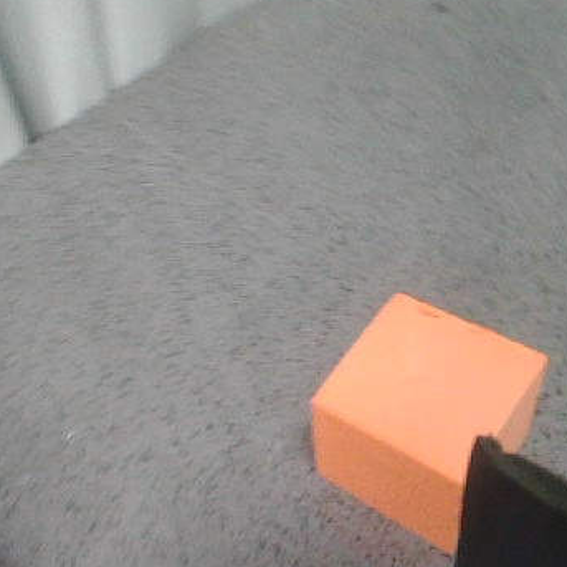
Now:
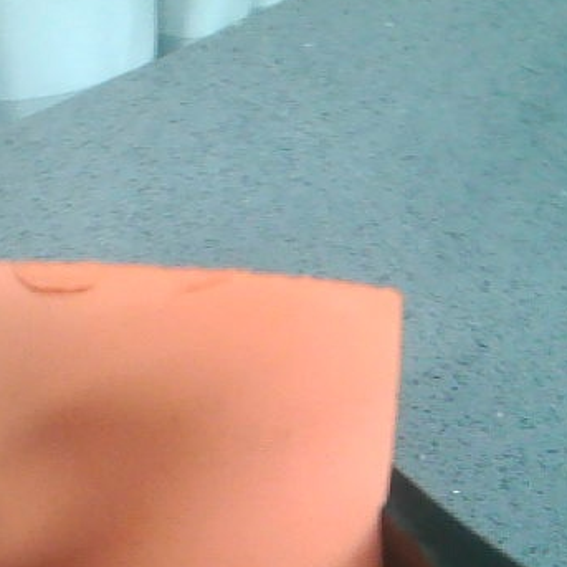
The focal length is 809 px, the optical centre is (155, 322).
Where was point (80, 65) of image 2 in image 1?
out of view
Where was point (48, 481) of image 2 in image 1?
out of view
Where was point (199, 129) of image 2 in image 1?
[59, 190]
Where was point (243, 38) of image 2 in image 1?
[92, 113]
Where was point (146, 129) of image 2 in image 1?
[12, 202]
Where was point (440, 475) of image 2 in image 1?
hidden
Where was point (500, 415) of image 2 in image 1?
hidden
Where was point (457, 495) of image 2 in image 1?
hidden
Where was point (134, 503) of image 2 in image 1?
out of view
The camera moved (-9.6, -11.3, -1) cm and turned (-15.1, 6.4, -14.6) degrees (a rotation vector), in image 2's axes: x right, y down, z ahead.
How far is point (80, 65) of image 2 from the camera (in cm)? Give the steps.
Same point in image 1: out of view, so can't triangulate
Estimated depth: about 44.7 cm
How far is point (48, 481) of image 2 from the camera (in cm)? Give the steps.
Same point in image 1: out of view, so can't triangulate
Estimated depth: about 9.5 cm
